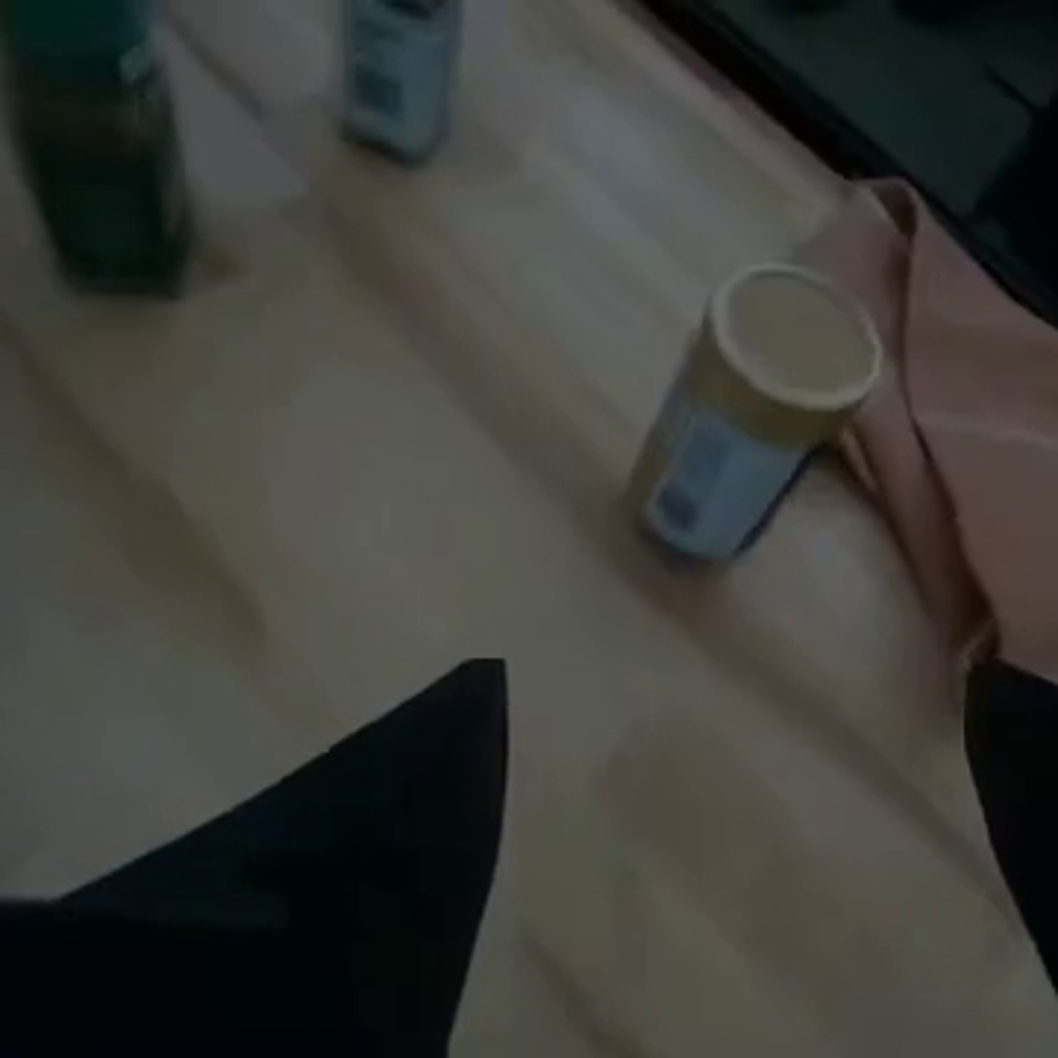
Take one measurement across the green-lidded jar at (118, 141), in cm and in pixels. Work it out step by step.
Real span ≈ 4.8 cm
Edges: (23, 159), (176, 131)
Span in pixels = √((176 − 23)² + (159 − 131)²) = 156 px
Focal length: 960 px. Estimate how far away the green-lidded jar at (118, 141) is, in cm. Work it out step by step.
Depth = focal length × real span / span in pixels = 960 × 4.8 / 156 = 29.5 cm
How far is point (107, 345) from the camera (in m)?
0.357
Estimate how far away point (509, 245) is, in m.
0.440
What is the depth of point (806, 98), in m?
0.539
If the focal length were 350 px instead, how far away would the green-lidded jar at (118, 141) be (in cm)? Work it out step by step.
Depth = focal length × real span / span in pixels = 350 × 4.8 / 156 = 10.8 cm
